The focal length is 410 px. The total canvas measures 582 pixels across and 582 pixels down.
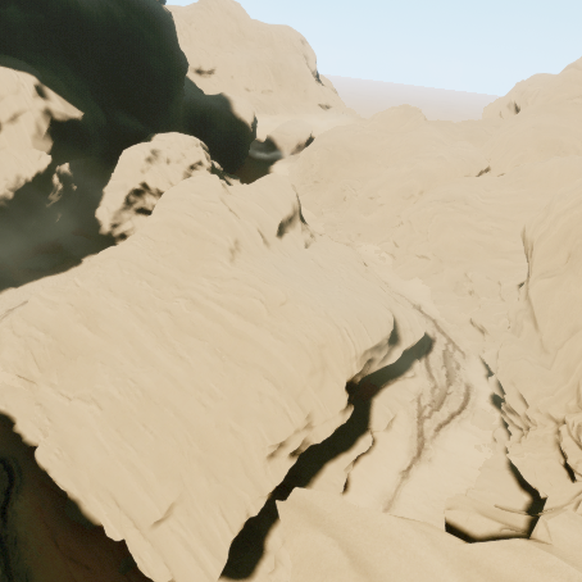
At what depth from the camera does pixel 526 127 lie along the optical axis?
50566 mm

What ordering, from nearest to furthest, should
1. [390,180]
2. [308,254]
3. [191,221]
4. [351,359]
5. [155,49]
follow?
[351,359], [191,221], [308,254], [390,180], [155,49]

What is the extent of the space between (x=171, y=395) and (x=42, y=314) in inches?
556

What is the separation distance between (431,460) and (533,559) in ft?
90.5

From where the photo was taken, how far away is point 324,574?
17.3 ft

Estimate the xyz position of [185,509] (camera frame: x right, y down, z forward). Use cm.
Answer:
(-585, 1210, 2195)

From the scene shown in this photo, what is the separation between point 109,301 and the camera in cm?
2765

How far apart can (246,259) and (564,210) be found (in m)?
20.8

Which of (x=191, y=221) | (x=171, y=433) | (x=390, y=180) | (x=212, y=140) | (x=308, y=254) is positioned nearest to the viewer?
(x=171, y=433)

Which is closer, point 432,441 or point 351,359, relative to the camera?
point 351,359

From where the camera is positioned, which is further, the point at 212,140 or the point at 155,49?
the point at 212,140

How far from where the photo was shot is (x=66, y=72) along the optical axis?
50.1 m

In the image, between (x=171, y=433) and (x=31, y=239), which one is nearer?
(x=171, y=433)

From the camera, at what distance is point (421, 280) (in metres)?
46.8

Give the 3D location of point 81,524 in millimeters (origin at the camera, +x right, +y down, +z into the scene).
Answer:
(-12831, 14347, 24290)

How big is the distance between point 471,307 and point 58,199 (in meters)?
43.4

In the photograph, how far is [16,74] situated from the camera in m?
41.9

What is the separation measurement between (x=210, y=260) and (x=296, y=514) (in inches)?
994

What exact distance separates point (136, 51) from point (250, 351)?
5283cm

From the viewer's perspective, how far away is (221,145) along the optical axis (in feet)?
244

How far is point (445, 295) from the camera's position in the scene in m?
43.2

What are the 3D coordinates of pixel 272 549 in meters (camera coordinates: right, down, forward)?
(-1.20, 16.50, 25.19)

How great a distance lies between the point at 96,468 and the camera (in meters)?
21.4
